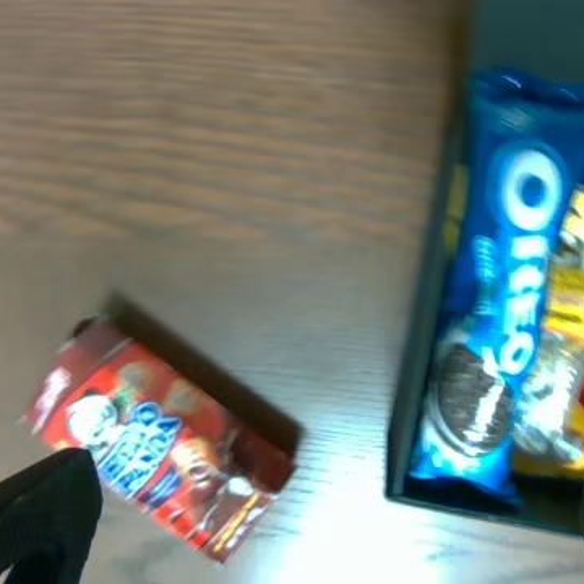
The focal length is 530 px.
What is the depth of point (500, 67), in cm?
22.5
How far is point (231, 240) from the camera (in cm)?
31.0
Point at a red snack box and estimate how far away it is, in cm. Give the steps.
Position in the image: (190, 464)
Opposite edges: (54, 365), (261, 513)
Apparent size = √((261 − 54)² + (513 − 365)²) = 254 px
Real size ≈ 13.6 cm
Depth = focal length × real size / apparent size = 530 × 13.6 / 254 = 28.4 cm
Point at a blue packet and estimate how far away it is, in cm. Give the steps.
Position in the image: (544, 122)
Opposite edges: (453, 477), (553, 82)
Apparent size = √((553 − 453)² + (477 − 82)²) = 407 px
Real size ≈ 16.9 cm
Depth = focal length × real size / apparent size = 530 × 16.9 / 407 = 22.0 cm
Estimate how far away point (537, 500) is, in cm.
24.3
